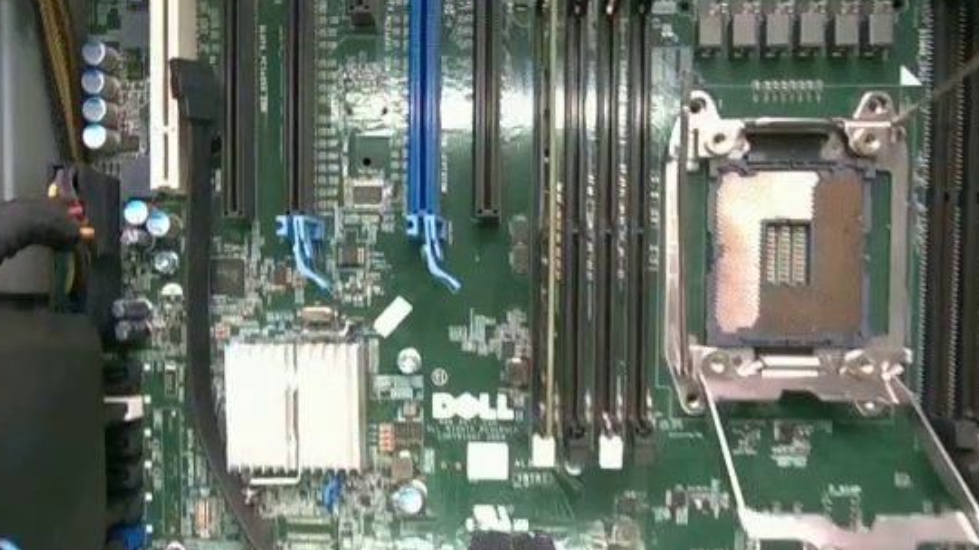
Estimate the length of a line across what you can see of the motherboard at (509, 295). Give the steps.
True span ≈ 26.3 cm
Endpoints: (125, 295), (925, 295)
Span in pixels = 925 − 125 = 800 px
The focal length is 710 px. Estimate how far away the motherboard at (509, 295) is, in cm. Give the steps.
Depth = focal length × true span / span in pixels = 710 × 26.3 / 800 = 23.3 cm
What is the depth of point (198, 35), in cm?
23.4
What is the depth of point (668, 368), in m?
0.230
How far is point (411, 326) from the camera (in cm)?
23.6
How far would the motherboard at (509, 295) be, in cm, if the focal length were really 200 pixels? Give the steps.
Depth = focal length × true span / span in pixels = 200 × 26.3 / 800 = 6.6 cm
